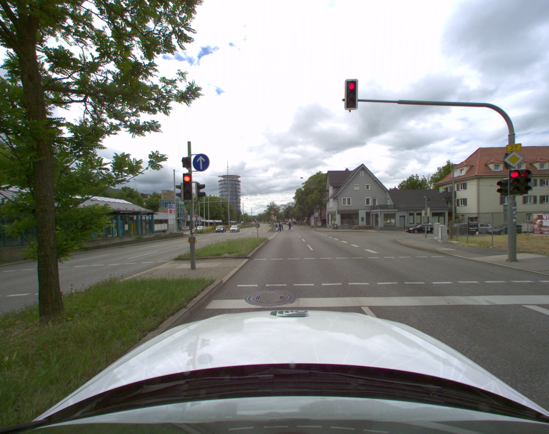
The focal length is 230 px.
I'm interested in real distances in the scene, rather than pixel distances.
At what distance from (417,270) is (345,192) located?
123 feet

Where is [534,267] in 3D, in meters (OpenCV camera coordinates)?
(8.10, 1.55, 6.77)

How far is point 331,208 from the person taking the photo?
4893 centimetres

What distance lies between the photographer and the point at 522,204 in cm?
3736

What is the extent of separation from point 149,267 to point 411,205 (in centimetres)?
4124

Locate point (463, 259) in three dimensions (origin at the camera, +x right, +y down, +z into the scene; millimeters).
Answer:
(7558, 1673, 8868)

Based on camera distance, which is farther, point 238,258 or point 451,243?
point 451,243

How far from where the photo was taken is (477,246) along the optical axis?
11.4 metres

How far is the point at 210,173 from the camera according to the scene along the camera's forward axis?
7.98 meters

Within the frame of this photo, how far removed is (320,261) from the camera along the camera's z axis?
8.95 meters

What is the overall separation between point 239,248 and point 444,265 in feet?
27.6

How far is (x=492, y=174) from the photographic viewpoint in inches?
1454

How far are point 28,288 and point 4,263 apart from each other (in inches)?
366

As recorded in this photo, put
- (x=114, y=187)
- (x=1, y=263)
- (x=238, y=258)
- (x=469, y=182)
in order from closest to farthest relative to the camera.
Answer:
(x=114, y=187), (x=238, y=258), (x=1, y=263), (x=469, y=182)

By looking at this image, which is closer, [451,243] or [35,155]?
[35,155]

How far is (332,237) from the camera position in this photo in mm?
22931

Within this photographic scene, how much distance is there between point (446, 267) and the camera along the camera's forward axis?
733 centimetres

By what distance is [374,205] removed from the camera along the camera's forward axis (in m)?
41.1

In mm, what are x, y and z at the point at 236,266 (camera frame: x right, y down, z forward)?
(-1297, 1707, 8101)

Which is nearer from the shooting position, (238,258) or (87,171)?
(87,171)

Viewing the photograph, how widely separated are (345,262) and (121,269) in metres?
8.31

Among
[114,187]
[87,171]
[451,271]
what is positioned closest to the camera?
[114,187]

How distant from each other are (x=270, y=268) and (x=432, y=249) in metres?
8.91
